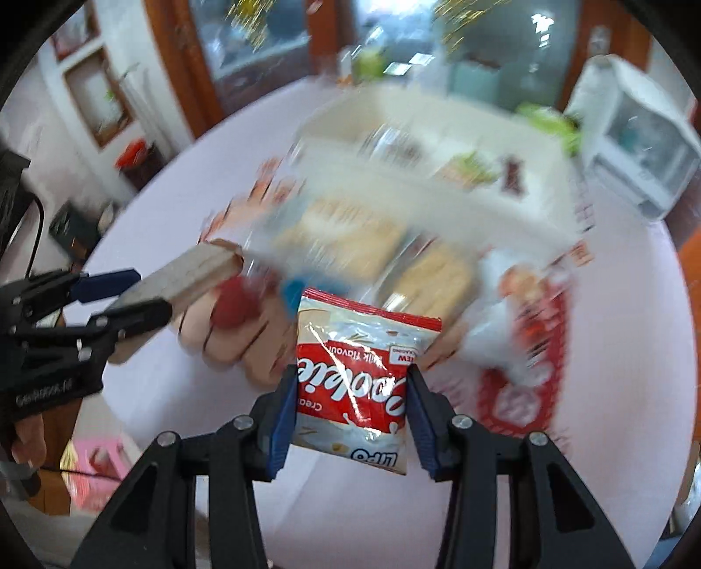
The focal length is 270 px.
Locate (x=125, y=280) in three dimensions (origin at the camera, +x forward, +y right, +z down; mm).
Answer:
(144, -165, -15)

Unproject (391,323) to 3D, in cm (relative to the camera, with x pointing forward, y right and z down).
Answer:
(11.3, 1.7, 0.9)

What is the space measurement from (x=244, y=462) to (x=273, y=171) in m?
0.385

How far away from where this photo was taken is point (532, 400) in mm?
190

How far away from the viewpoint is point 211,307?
25.2cm

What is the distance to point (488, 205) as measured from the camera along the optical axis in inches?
7.70

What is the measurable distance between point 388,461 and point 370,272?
0.474ft

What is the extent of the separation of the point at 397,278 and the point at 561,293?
0.202 meters

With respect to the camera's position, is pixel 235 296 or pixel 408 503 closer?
pixel 408 503

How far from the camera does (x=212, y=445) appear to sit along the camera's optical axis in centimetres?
6.1

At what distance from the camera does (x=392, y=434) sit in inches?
3.91

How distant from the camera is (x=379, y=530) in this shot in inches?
6.02

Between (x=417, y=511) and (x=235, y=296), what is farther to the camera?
(x=235, y=296)

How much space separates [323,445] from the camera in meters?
0.099

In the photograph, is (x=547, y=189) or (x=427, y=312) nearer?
(x=427, y=312)

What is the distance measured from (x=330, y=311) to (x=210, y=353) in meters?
0.175

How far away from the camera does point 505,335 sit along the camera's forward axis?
183mm

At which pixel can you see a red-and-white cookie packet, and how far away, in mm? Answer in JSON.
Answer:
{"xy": [359, 385], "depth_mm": 105}
